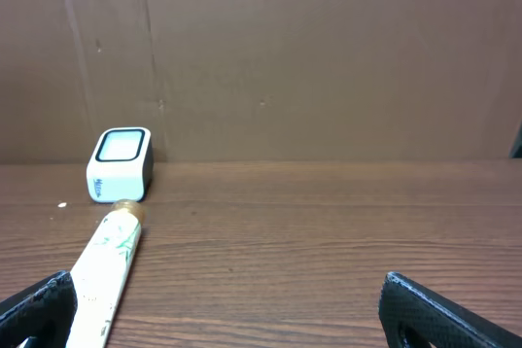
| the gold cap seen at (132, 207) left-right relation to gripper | left |
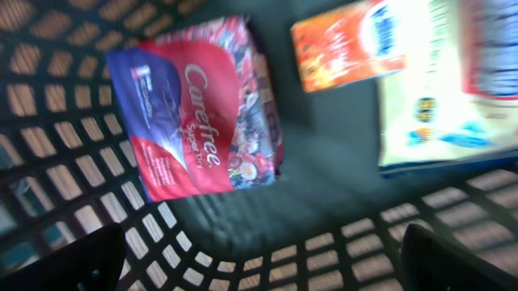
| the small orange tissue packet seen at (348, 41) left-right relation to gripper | right |
